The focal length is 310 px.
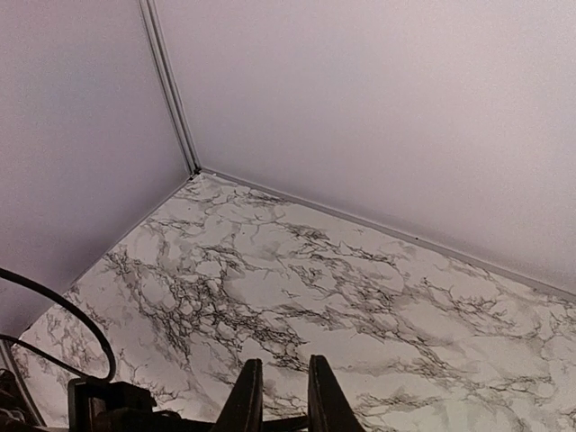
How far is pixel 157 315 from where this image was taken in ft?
1.733

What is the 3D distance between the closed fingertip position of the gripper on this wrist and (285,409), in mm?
351

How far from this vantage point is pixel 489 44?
1.043ft

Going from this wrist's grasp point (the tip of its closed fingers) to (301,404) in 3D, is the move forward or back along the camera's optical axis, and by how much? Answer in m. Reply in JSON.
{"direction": "back", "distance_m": 0.028}

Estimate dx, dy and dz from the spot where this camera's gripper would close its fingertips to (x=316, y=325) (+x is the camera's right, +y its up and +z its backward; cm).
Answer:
(5.8, -13.1, -39.0)

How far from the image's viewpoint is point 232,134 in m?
0.753

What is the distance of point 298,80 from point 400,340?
0.493m

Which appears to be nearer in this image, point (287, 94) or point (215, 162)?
point (287, 94)

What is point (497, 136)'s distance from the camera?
0.390 metres

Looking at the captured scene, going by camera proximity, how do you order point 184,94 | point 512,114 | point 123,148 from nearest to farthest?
point 512,114 → point 123,148 → point 184,94

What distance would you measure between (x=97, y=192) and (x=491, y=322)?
88.2 centimetres

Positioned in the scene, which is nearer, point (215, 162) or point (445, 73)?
point (445, 73)

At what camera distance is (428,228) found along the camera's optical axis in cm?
57.8

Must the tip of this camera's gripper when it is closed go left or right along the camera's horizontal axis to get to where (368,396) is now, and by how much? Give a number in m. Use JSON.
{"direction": "right", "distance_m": 0.126}

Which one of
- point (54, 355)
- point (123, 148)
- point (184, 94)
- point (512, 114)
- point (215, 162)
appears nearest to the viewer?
point (512, 114)

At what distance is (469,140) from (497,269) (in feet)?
0.870

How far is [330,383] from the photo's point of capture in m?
0.075

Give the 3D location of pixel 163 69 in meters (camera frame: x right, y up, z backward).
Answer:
(-0.307, 0.377, -0.719)

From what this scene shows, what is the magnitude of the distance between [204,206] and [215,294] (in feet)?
0.873

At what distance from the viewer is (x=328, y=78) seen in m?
0.514

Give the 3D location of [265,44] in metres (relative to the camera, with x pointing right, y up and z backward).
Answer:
(-0.029, 0.325, -0.539)

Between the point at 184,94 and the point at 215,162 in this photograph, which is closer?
the point at 184,94

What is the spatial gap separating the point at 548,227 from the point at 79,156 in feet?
3.184

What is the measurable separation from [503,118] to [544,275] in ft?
1.112

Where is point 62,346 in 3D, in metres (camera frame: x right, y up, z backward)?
(-0.440, -0.268, -0.481)

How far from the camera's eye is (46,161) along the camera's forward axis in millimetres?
538

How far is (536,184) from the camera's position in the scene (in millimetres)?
384
